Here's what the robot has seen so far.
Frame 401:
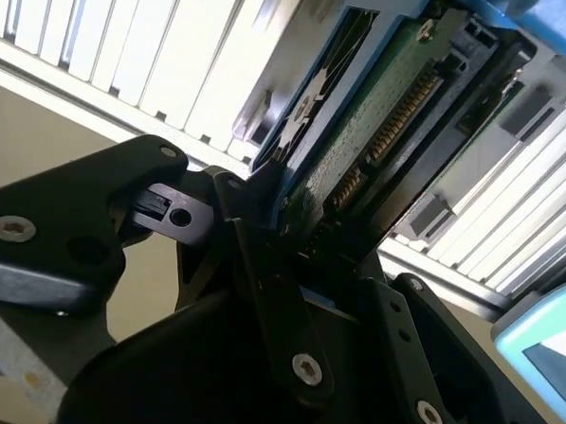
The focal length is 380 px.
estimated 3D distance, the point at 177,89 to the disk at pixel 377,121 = 24 cm
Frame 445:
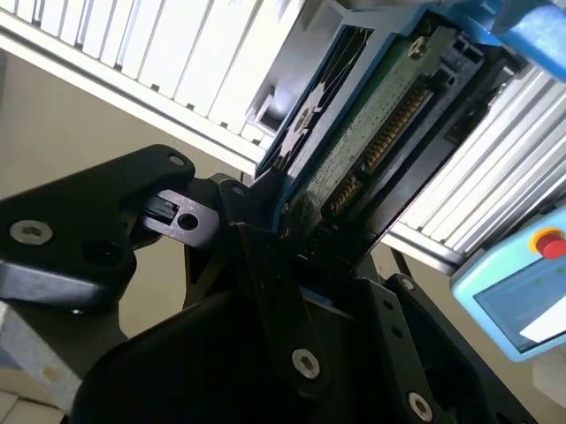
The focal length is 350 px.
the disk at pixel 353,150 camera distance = 11 cm
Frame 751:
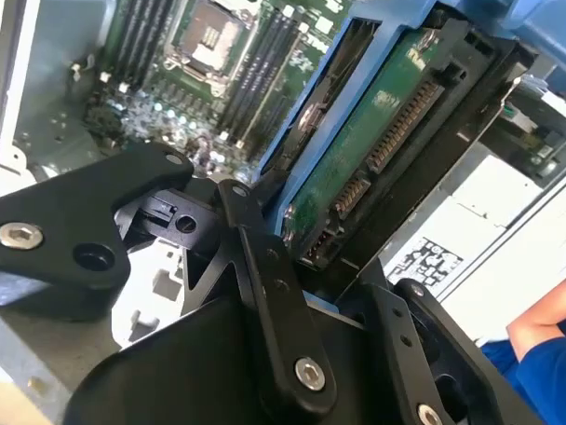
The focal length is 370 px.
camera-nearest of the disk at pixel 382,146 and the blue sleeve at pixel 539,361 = the disk
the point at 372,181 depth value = 10 cm
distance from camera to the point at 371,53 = 12 cm
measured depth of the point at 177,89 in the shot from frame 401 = 30 cm
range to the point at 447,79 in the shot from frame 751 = 9 cm
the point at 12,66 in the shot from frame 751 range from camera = 27 cm
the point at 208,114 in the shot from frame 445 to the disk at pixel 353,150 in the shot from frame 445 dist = 31 cm
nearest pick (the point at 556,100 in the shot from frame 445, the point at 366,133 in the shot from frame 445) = the point at 366,133 in the shot from frame 445
